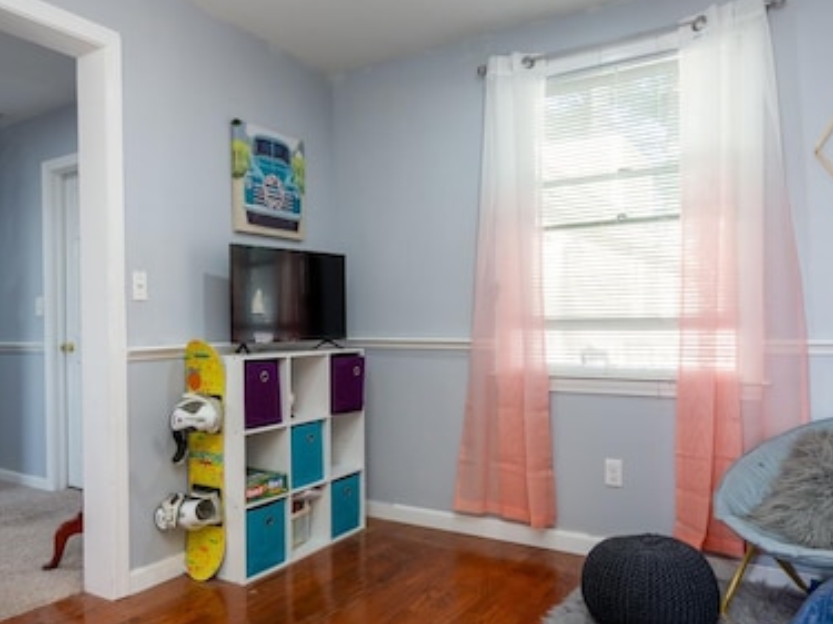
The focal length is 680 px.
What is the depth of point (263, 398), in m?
2.82
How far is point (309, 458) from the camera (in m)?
3.09
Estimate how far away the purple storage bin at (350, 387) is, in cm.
331.1
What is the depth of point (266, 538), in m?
2.83
